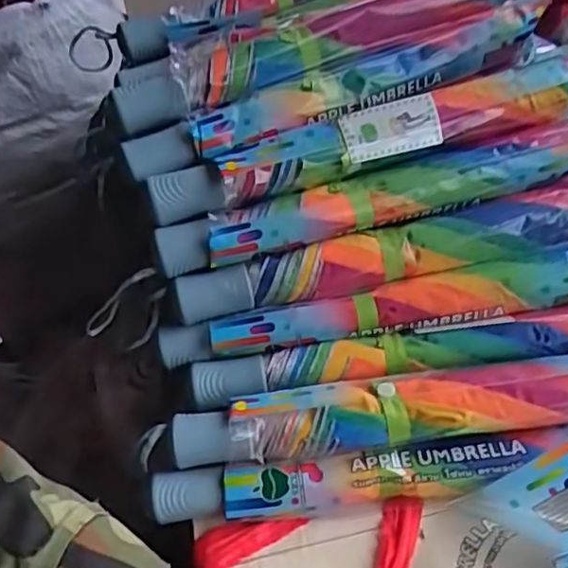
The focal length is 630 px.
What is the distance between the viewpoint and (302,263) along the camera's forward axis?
47.5 centimetres

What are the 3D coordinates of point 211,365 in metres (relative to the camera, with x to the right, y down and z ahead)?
(-0.055, 0.062, 0.480)

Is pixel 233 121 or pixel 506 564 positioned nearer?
pixel 506 564

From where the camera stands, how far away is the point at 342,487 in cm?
43.4

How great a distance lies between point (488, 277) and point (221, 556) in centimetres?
28.3

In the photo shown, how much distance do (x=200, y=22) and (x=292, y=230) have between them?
0.259m

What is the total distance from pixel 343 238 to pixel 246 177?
85 millimetres

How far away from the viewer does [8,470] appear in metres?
0.351

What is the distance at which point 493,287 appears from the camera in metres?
0.483

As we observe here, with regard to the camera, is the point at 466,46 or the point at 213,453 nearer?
the point at 213,453

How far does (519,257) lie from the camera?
501mm

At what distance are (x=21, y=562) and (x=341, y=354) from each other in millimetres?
254

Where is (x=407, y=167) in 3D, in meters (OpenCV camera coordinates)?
(0.094, -0.089, 0.491)

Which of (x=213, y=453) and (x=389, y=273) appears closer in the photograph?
(x=213, y=453)

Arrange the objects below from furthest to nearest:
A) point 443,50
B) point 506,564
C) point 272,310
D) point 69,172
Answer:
point 69,172
point 443,50
point 272,310
point 506,564

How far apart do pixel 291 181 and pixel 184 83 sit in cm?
11.9

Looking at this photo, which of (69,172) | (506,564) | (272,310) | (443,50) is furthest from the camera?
(69,172)

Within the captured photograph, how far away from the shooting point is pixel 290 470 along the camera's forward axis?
440 mm

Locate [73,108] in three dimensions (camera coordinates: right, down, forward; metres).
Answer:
(-0.278, -0.232, 0.838)

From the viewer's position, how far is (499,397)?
1.422ft

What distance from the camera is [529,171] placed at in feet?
1.647

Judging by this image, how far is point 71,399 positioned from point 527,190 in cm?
69.4

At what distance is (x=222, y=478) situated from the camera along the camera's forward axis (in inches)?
17.10
